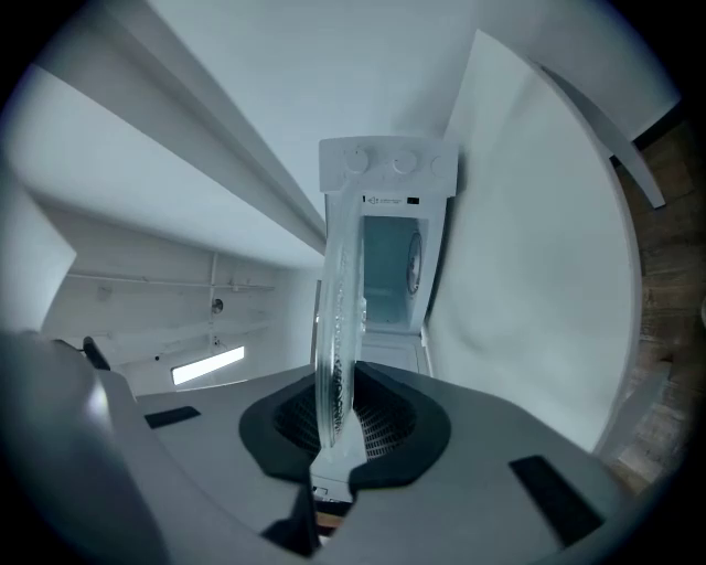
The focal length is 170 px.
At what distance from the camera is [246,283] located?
264.2 cm

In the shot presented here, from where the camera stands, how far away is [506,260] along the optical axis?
14.9 centimetres

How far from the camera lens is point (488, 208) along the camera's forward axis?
0.594ft

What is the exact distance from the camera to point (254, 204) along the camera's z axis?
26.12 inches

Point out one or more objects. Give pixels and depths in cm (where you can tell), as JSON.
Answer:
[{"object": "plate", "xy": [337, 321]}, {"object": "microwave", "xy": [388, 233], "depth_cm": 51.6}]

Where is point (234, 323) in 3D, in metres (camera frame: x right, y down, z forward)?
(-2.123, 0.720, 2.548)

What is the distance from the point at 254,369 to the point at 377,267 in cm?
420.6

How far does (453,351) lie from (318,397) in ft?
0.91

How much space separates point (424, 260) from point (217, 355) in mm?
2670

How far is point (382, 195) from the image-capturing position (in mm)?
292

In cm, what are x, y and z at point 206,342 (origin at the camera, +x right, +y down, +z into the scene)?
(-225.4, 90.8, 198.1)

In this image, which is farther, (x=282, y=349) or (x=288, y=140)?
(x=282, y=349)

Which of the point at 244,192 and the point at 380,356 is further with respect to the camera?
the point at 244,192

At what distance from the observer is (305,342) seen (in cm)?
345.4

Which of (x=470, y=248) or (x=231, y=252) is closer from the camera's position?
(x=470, y=248)

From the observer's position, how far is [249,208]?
66.4 cm

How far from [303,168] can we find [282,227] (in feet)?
1.35

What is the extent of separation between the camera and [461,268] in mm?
263
